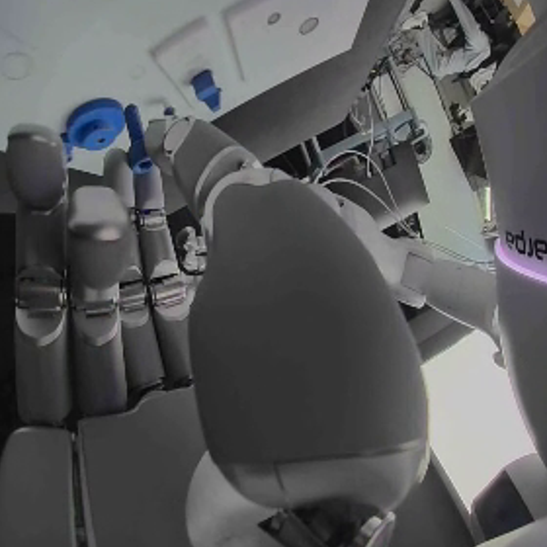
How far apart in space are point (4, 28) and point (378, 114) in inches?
76.27

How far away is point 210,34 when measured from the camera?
177 mm

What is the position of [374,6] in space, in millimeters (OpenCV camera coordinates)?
(138, -247, 244)

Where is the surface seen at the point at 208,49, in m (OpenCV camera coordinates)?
(-0.052, -0.159, 0.192)

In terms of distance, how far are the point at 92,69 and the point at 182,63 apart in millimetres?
81

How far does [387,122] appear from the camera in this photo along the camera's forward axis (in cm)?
136.1

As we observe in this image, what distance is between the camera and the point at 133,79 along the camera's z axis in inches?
7.04

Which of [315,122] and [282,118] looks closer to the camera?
[282,118]

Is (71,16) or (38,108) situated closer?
(71,16)

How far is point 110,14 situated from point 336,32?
10.09 inches

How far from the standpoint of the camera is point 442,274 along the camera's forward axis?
55.0 cm

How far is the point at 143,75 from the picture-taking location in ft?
0.596

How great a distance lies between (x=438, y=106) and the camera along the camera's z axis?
259.1 cm

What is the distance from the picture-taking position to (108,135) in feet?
0.662

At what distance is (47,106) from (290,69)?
27.7 centimetres

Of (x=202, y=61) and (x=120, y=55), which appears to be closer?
(x=120, y=55)

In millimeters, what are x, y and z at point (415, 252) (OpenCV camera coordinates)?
(344, -31, 602)

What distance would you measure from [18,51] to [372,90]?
1.860 metres

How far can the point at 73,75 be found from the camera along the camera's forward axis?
13.2 cm

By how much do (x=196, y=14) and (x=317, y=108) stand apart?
387 millimetres

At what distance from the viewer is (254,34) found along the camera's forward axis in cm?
19.9

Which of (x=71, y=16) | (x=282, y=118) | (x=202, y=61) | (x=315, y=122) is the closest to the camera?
(x=71, y=16)

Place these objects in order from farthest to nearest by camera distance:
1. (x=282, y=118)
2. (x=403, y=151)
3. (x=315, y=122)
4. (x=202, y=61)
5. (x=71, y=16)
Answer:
(x=403, y=151) > (x=315, y=122) > (x=282, y=118) > (x=202, y=61) > (x=71, y=16)
